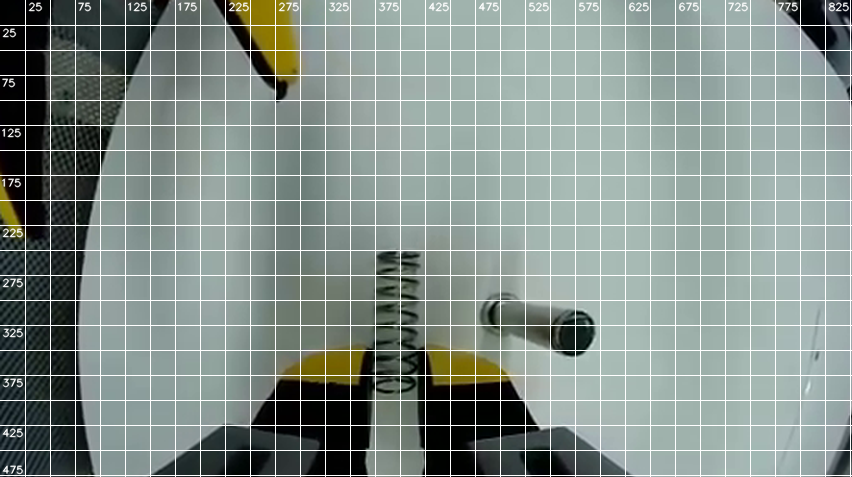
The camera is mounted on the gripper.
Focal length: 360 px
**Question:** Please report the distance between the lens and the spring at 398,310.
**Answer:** 4.8 inches

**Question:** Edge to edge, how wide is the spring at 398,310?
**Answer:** 0.6 inches

